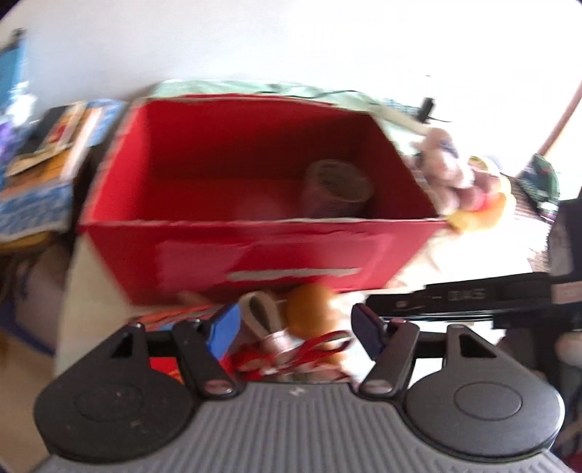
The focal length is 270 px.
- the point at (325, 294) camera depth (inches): 9
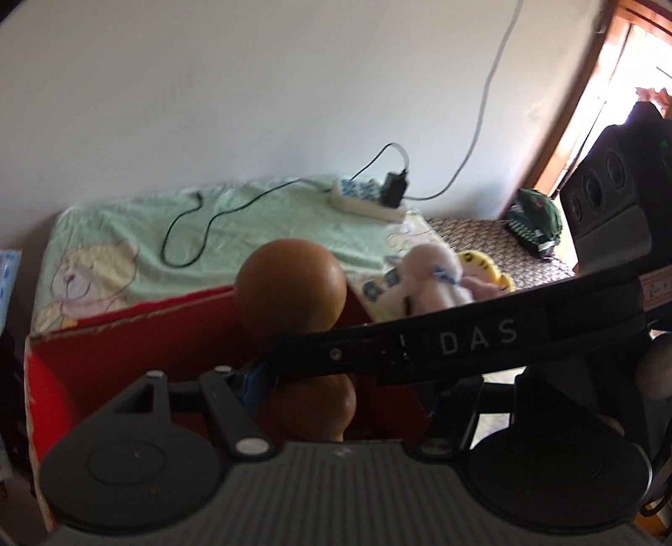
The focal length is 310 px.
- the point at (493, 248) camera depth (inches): 40
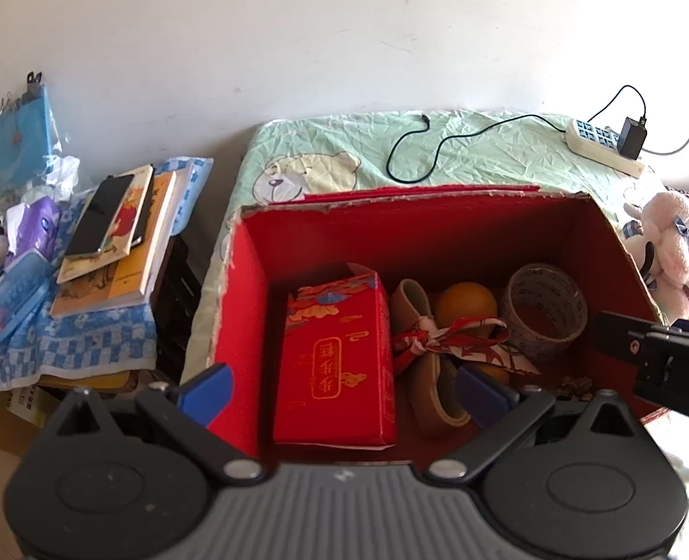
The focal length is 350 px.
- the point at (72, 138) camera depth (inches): 21
